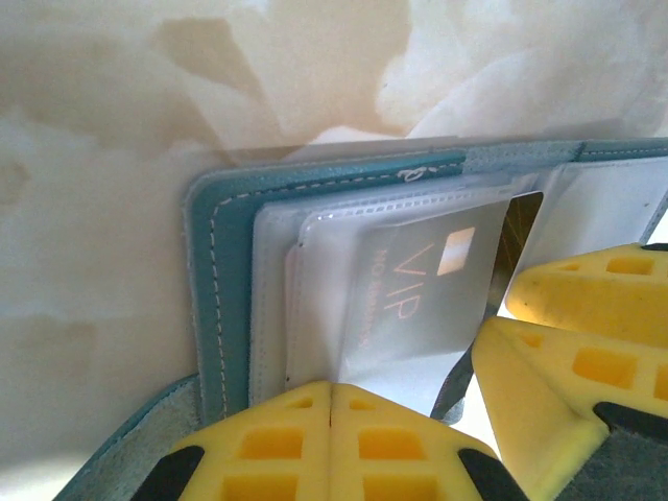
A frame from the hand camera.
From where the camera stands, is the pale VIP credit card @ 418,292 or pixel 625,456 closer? pixel 625,456
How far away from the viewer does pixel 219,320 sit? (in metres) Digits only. 0.075
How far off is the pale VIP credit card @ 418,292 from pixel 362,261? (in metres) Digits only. 0.021
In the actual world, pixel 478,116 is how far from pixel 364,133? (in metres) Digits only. 0.030
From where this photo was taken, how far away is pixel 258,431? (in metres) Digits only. 0.071
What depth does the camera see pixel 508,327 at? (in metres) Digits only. 0.099
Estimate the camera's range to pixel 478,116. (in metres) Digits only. 0.087
